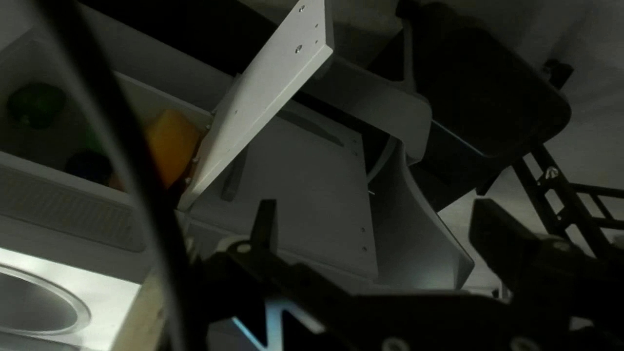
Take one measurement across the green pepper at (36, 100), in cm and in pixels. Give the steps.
True span ≈ 6.0 cm
Edge pixels: (31, 128), (40, 82)
Span in pixels = √((40 − 31)² + (128 − 82)²) = 47 px
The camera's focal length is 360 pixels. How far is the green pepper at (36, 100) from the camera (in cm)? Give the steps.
Depth = focal length × true span ÷ span in pixels = 360 × 6.0 ÷ 47 = 46.0 cm
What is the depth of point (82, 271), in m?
0.278
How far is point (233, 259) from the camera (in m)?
0.110
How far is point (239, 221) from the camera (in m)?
0.386
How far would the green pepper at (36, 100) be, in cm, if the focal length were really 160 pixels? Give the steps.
Depth = focal length × true span ÷ span in pixels = 160 × 6.0 ÷ 47 = 20.4 cm
